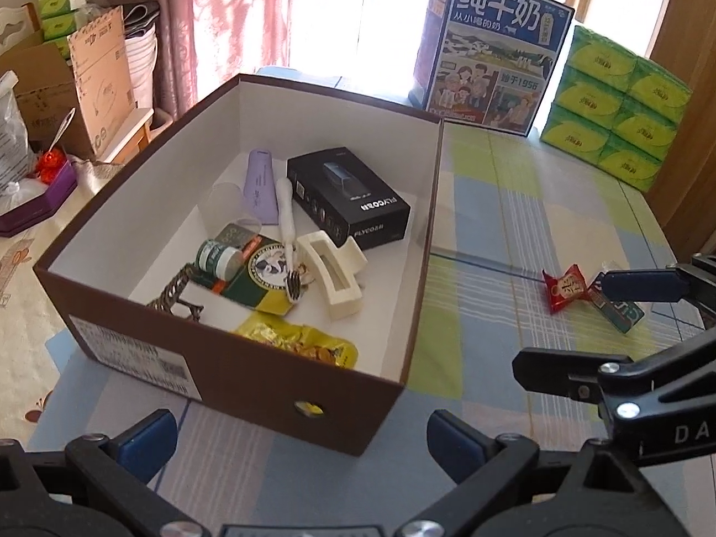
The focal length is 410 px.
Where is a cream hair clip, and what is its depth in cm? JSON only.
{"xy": [333, 277], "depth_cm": 37.7}
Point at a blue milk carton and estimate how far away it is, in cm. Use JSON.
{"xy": [491, 53], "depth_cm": 51.4}
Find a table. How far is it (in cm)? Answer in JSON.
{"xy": [521, 194], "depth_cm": 52.5}
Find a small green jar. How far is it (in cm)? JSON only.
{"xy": [217, 258], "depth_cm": 36.5}
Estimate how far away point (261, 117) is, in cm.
46.5
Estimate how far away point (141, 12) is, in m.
1.09
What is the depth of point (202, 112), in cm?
38.5
